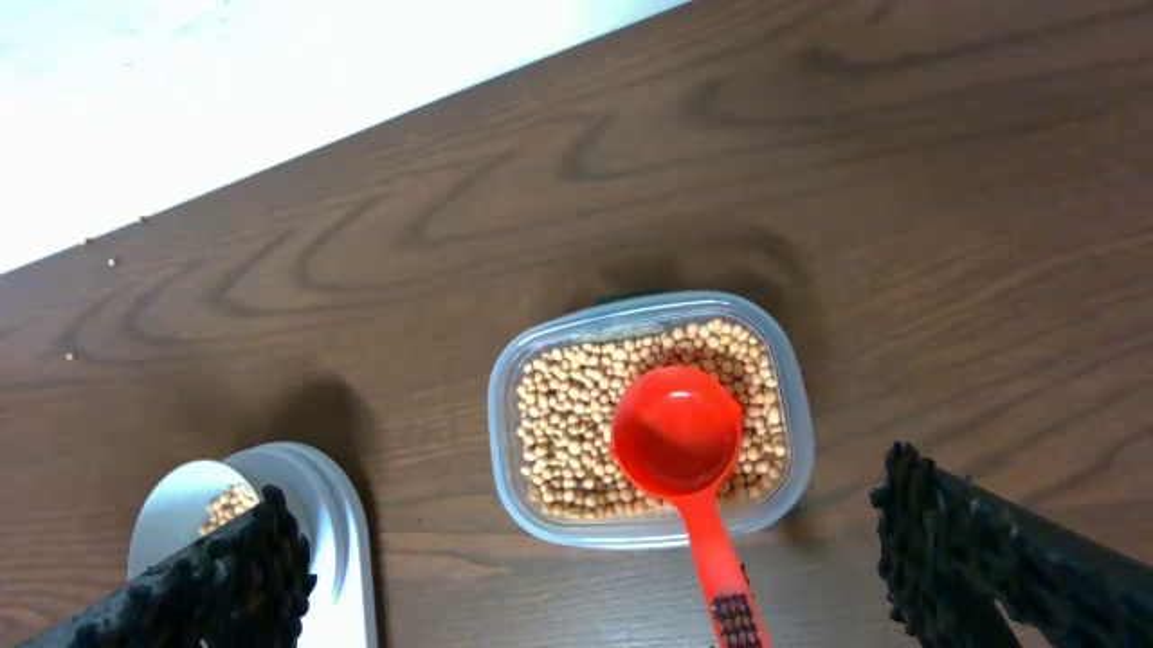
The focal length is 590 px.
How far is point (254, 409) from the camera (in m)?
0.468
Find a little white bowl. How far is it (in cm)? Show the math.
Position in the image: (173, 513)
Endpoints: (128, 560), (224, 465)
Size in the image = sqrt((224 - 128)^2 + (560 - 465)^2) = 135 px
Real size: about 8.8 cm
Distance from the camera = focal length * real size / size in the image = 590 * 8.8 / 135 = 38.5 cm
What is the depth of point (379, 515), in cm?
41.3
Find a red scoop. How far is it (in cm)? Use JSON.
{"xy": [678, 413], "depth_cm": 30.2}
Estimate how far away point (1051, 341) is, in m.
0.300
